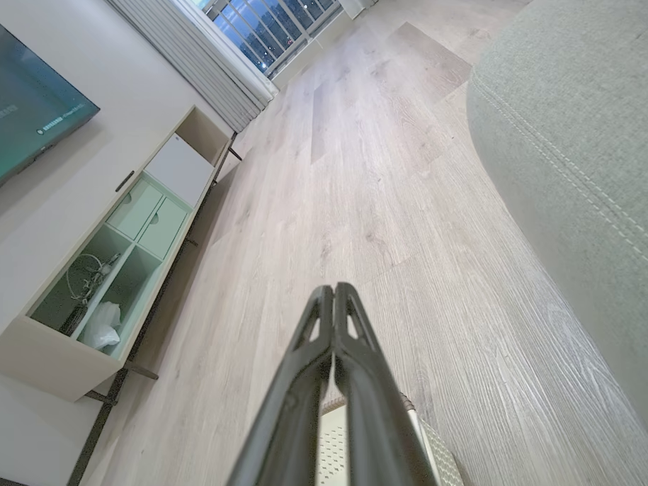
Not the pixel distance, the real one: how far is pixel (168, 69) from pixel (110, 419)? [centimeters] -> 292.0 cm
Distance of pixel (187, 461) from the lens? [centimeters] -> 90.5 cm
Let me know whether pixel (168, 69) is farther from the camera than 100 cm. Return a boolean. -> True
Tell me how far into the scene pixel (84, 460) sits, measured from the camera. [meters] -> 1.282 m
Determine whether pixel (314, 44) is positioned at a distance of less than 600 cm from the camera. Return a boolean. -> True
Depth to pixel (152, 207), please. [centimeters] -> 170.5 cm
